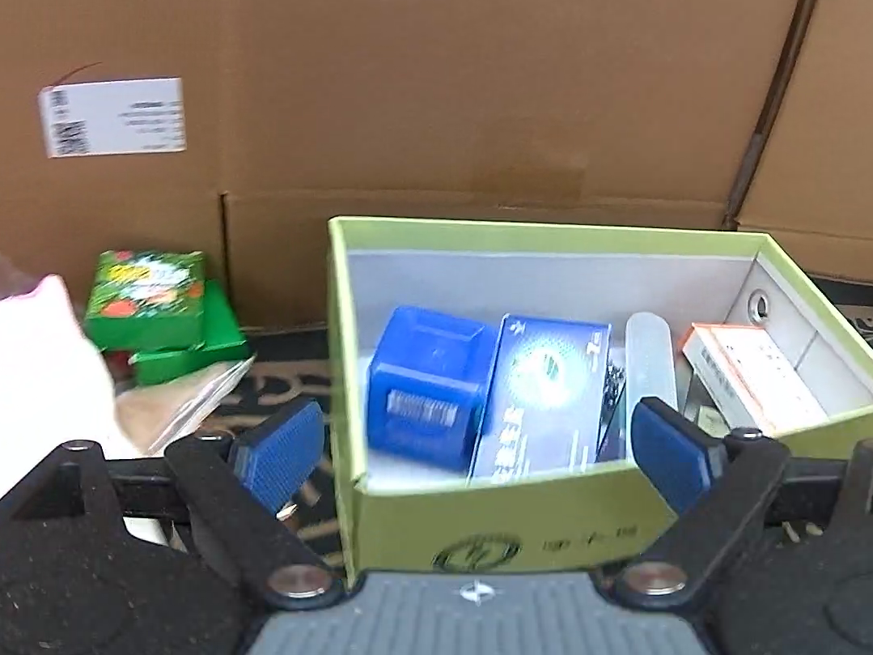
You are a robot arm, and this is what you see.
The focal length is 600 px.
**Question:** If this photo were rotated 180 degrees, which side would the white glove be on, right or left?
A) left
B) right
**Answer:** B

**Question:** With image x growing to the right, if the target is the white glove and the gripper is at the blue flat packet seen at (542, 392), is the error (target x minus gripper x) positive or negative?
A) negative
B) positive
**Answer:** A

